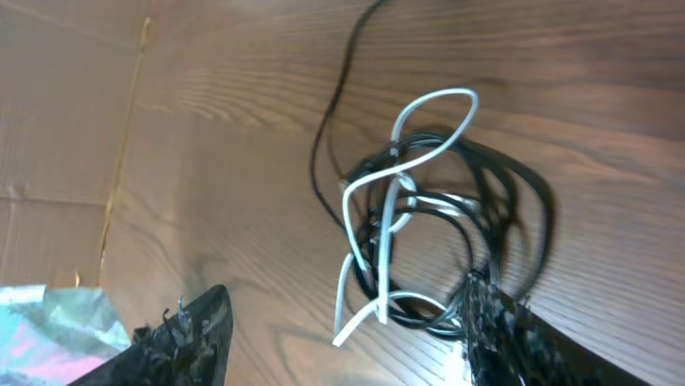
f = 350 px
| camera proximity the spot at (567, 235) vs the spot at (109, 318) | the spot at (567, 235) |
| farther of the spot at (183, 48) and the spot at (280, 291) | the spot at (183, 48) |
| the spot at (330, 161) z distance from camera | 34.6 cm |
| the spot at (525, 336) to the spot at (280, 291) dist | 33.7 cm |
